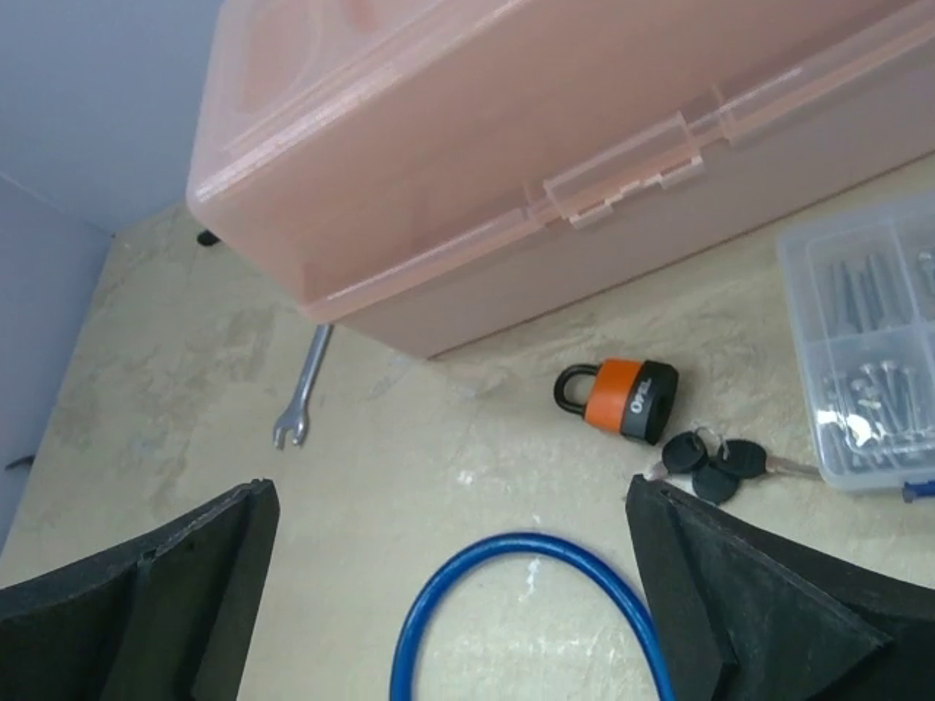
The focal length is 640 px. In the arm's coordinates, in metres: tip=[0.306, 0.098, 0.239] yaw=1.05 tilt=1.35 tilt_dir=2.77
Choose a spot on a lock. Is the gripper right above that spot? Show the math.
Lock: at (628, 408)
Spot straight below the gripper: (706, 589)
Offset right in the image ~ -0.019 m
Offset up in the image ~ 0.094 m
Image right, in the arm's axes = (cos(yaw), sin(yaw)) = (cos(1.05), sin(1.05)) = (0.498, 0.867)
Image up, in the arm's axes = (-sin(yaw), cos(yaw)) = (-0.867, 0.498)
Move = offset right * image right + offset up * image up = -0.019 * (0.498, 0.867) + 0.094 * (-0.867, 0.498) = (-0.091, 0.030) m
Target = tip + move = (0.306, 0.098) + (-0.091, 0.030) = (0.215, 0.128) m
Distance to move = sqrt((-0.091)**2 + 0.030**2) = 0.096 m
Lined up (within 0.02 m)? 0.096 >= 0.02, so no
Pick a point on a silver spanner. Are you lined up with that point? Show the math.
Silver spanner: at (292, 422)
Spot straight below the gripper: (706, 589)
Offset right in the image ~ -0.306 m
Offset up in the image ~ 0.154 m
Image right, in the arm's axes = (cos(yaw), sin(yaw)) = (cos(1.05), sin(1.05)) = (0.498, 0.867)
Image up, in the arm's axes = (-sin(yaw), cos(yaw)) = (-0.867, 0.498)
Move = offset right * image right + offset up * image up = -0.306 * (0.498, 0.867) + 0.154 * (-0.867, 0.498) = (-0.286, -0.189) m
Target = tip + move = (0.306, 0.098) + (-0.286, -0.189) = (0.020, -0.091) m
Distance to move = sqrt((-0.286)**2 + (-0.189)**2) = 0.343 m
Lined up (within 0.02 m)? 0.343 >= 0.02, so no
